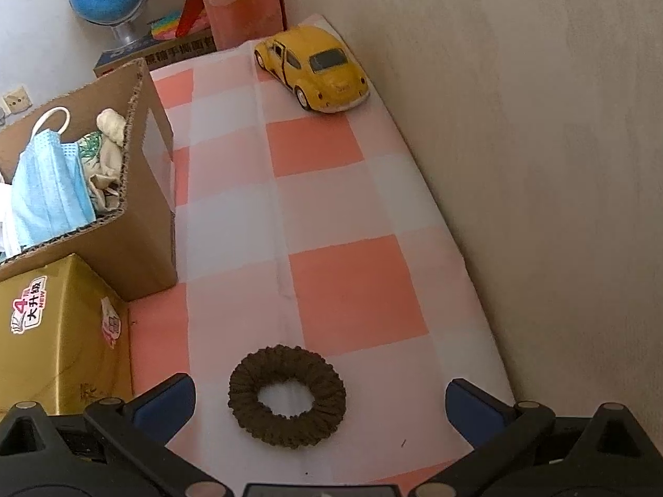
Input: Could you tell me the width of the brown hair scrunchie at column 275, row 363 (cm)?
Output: 4.7 cm wide.
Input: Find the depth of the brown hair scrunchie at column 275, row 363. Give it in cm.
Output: 15.7 cm from the camera.
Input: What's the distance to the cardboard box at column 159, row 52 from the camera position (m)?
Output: It's roughly 0.744 m from the lens.
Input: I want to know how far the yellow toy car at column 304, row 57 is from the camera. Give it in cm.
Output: 23.0 cm from the camera.
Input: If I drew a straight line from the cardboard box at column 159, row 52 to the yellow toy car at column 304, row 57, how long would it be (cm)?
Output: I'd say 75.5 cm.
